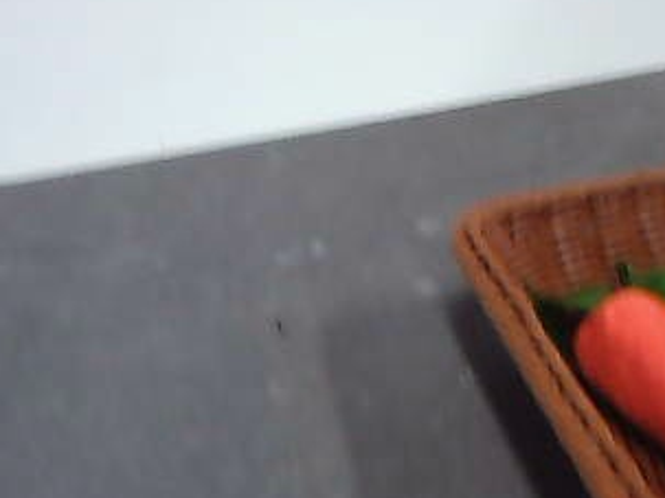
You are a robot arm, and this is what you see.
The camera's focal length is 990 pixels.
* **point x=200, y=117 distance from lens:** 28.9 inches
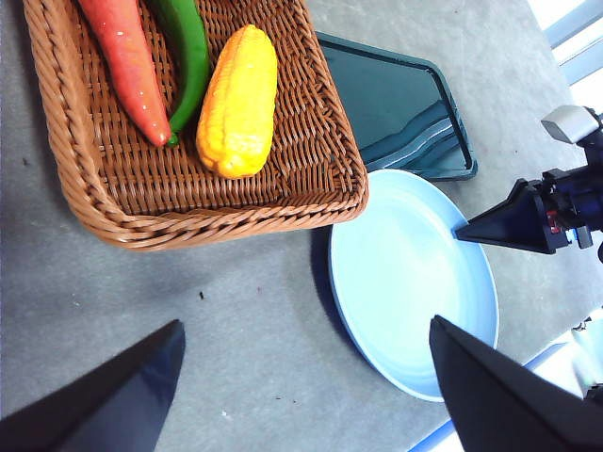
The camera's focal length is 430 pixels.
* **the corn at x=237, y=99 distance from lens:** 10.7 inches
